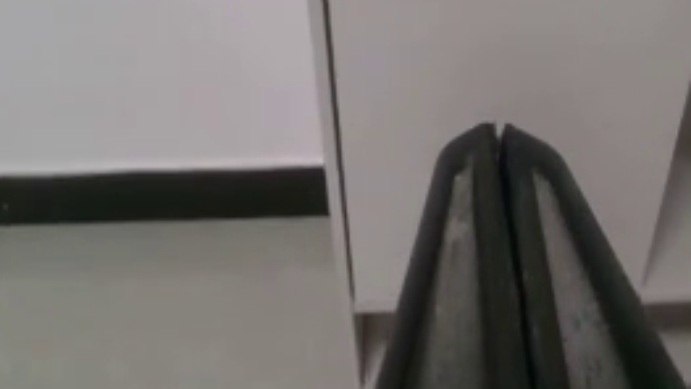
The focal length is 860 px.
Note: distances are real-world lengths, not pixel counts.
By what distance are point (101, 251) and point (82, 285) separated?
0.042 meters

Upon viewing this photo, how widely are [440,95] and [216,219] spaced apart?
43.2 centimetres

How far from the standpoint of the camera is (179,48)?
0.762m

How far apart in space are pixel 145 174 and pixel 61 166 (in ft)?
0.262

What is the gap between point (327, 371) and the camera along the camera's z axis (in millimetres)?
747

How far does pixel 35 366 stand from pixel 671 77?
1.912 ft

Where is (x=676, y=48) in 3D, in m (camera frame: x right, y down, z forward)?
(0.188, -0.083, 0.475)

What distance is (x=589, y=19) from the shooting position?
46.1 centimetres

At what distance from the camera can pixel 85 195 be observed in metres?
0.865

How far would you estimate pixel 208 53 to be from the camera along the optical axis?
765mm

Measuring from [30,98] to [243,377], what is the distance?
31.6 cm

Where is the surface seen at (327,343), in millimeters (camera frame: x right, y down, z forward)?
(-15, 131, 767)

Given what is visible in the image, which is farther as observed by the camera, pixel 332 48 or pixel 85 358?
pixel 85 358

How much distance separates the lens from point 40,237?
0.882 metres

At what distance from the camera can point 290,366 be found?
75.3cm

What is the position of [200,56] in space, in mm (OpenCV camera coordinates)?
(-124, -121, 768)

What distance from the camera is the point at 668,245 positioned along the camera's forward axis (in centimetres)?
66.0

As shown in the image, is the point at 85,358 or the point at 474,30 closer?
the point at 474,30

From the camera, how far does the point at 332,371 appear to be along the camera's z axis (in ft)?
2.450
